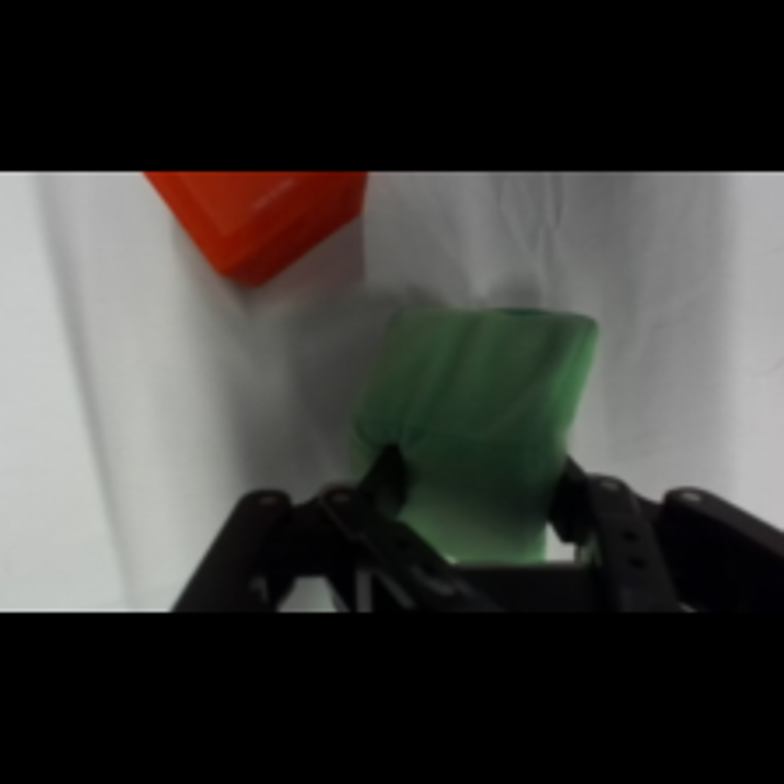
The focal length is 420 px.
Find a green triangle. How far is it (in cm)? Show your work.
Position in the image: (481, 393)
Endpoints: (358, 399), (566, 450)
Apparent span = sqrt((566 - 358)^2 + (450 - 399)^2) = 214 px
Physical span: about 6.7 cm
Depth = focal length * physical span / apparent span = 420 * 6.7 / 214 = 13.1 cm
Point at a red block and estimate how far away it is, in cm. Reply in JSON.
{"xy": [260, 218], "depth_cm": 11.9}
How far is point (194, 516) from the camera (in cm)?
18.2
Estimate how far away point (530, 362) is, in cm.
13.0
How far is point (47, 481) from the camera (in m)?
0.174
